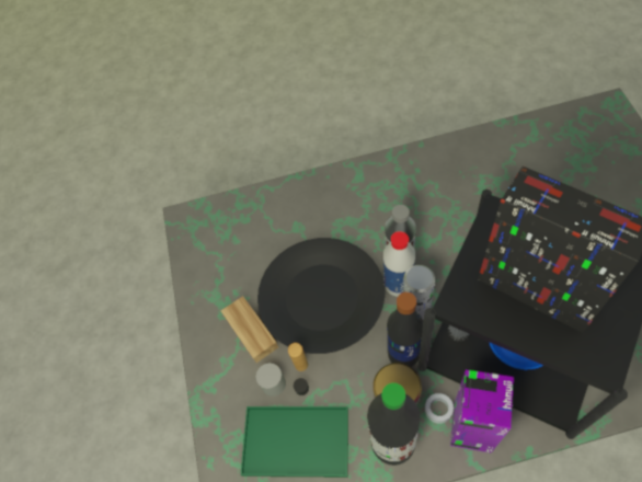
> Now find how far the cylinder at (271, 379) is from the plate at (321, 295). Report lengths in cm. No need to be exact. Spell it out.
Twenty-one centimetres
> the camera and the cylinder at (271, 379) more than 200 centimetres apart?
No
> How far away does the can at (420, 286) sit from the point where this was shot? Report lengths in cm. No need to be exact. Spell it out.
Ninety-nine centimetres
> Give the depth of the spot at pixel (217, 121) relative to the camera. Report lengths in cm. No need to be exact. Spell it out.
Two hundred sixty-three centimetres
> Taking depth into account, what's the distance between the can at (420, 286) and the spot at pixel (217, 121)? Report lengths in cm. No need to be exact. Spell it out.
One hundred eighty-seven centimetres
